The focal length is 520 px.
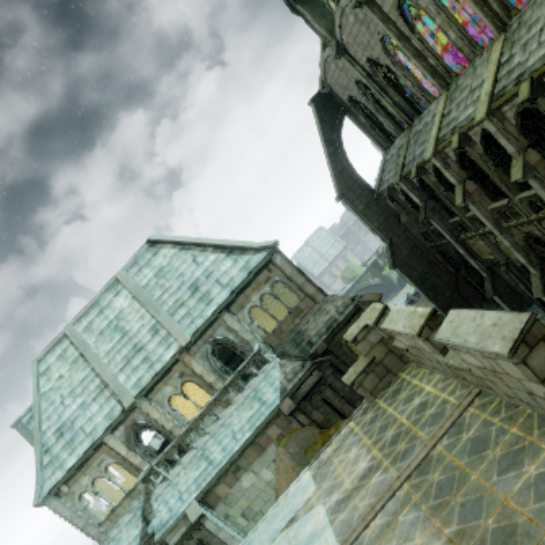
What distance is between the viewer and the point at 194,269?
31739 mm

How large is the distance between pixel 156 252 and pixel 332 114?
52.4ft

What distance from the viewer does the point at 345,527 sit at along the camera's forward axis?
1007cm

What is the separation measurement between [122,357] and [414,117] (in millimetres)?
22527

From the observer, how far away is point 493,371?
7689 millimetres

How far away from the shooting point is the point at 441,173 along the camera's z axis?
2948cm

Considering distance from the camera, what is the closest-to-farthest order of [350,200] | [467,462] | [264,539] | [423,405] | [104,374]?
[467,462] → [423,405] → [264,539] → [104,374] → [350,200]

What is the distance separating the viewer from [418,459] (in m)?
9.58

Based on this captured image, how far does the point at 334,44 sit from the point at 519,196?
15777mm

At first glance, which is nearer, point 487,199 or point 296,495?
point 296,495

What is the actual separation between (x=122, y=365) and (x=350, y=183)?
65.3 feet

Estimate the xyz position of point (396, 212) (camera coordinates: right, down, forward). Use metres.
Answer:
(9.24, -4.34, 38.21)

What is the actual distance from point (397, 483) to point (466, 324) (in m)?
3.72

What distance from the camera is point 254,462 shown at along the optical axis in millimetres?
26428

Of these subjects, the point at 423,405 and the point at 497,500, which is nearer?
the point at 497,500

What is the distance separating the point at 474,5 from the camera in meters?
21.1

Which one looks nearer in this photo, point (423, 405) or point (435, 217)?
point (423, 405)

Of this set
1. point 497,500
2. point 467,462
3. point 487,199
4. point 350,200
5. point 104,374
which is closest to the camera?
point 497,500

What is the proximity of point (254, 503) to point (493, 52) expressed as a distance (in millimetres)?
23787

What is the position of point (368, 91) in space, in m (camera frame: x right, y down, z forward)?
(6.50, -11.68, 35.21)

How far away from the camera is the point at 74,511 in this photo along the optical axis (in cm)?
2889

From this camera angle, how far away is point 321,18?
32628mm

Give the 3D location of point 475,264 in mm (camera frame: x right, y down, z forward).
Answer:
(13350, -515, 32741)
